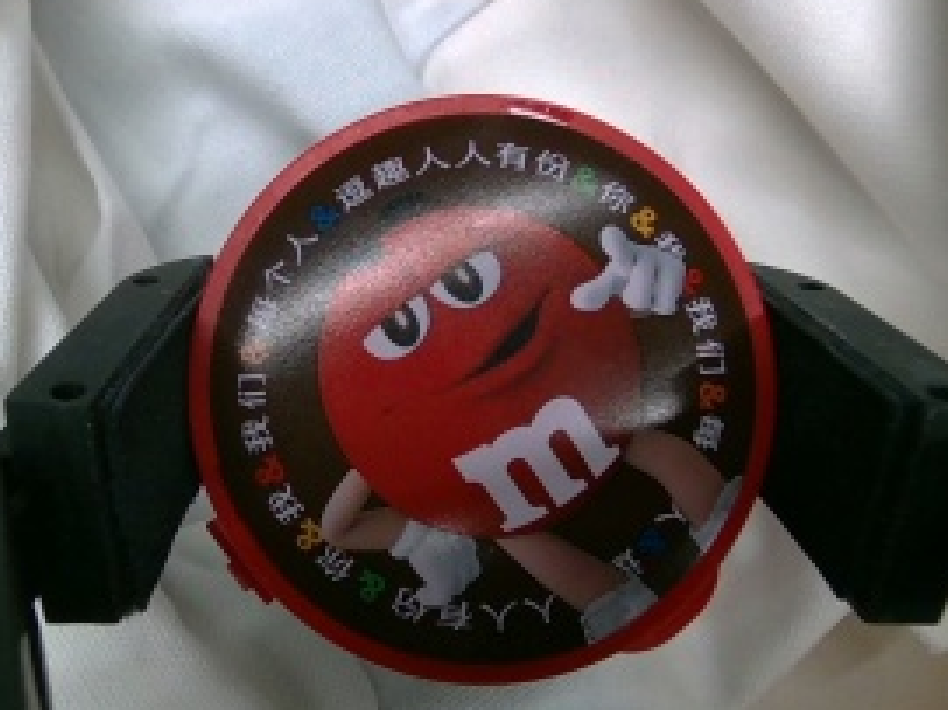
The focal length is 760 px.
| the round red candy tin measured width | 6.2 cm. |
| the round red candy tin depth | 8.0 cm. |
